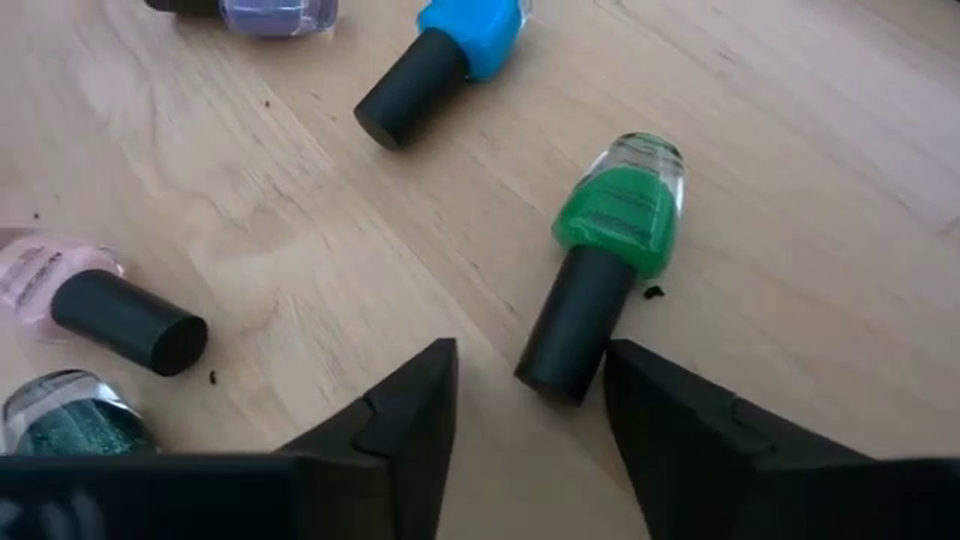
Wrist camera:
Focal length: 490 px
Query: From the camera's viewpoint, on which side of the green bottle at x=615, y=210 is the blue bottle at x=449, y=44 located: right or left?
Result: left
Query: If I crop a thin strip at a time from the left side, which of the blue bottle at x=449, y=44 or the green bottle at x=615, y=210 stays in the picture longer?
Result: the green bottle
